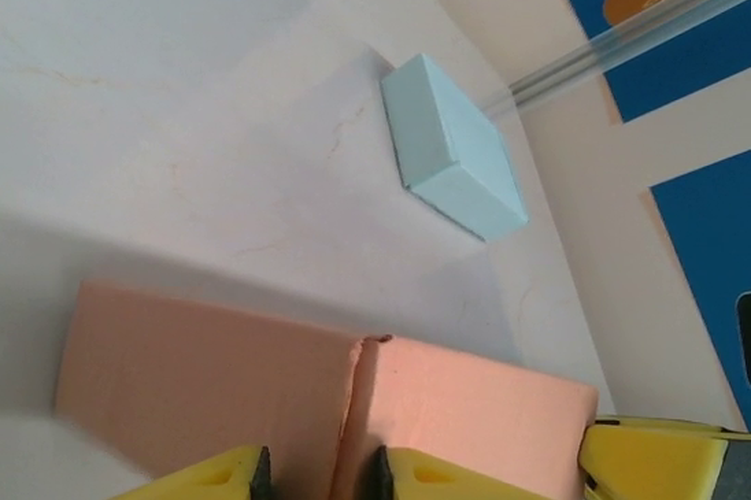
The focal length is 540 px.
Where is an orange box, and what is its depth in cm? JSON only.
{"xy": [177, 381], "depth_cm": 12.0}
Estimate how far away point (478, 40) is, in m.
0.780
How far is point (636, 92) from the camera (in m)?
0.804
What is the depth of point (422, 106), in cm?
39.9
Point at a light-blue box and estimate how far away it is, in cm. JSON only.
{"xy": [454, 159], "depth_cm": 37.5}
